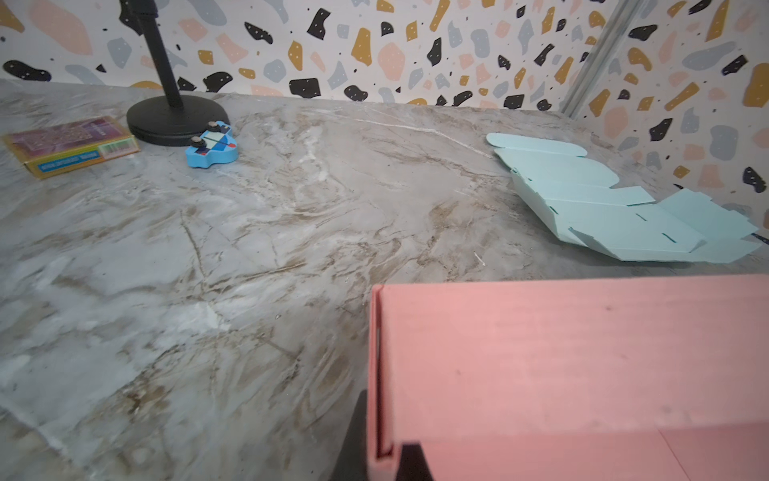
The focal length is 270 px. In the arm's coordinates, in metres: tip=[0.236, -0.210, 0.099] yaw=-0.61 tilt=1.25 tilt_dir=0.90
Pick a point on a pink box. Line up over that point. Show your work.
Pink box: at (591, 379)
Going straight down, the gripper lands at: (377, 409)
Offset right in the picture ≈ 0.036 m
Offset up in the picture ≈ -0.008 m (measured parallel to the ground, though from here the point appears above the landing spot)
Picture right, in the arm's axes = (cos(yaw), sin(yaw)) = (cos(-0.61), sin(-0.61)) = (0.820, -0.573)
Picture up, in the arm's axes = (-sin(yaw), cos(yaw)) = (0.573, 0.820)
Move = offset right × picture right + offset up × picture up = 0.036 × (0.820, -0.573) + (-0.008) × (0.573, 0.820) = (0.025, -0.027) m
Goal = tip + move = (0.236, -0.210) + (0.025, -0.027) = (0.261, -0.237) m
Length of the move = √(0.025² + (-0.027)²) = 0.037 m
Lined up before the move (within 0.02 m)? 0.037 ≥ 0.02, so no
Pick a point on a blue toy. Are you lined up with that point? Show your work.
Blue toy: at (212, 147)
Going straight down, the gripper lands at: (377, 409)
Offset right in the picture ≈ -0.179 m
Offset up in the picture ≈ 0.272 m
Picture right, in the arm's axes = (cos(yaw), sin(yaw)) = (cos(-0.61), sin(-0.61)) = (0.820, -0.573)
Picture up, in the arm's axes = (-sin(yaw), cos(yaw)) = (0.573, 0.820)
Move = offset right × picture right + offset up × picture up = -0.179 × (0.820, -0.573) + 0.272 × (0.573, 0.820) = (0.009, 0.326) m
Goal = tip + move = (0.236, -0.210) + (0.009, 0.326) = (0.245, 0.116) m
Length of the move = √(0.009² + 0.326²) = 0.326 m
Lined up (within 0.02 m)? 0.326 ≥ 0.02, so no
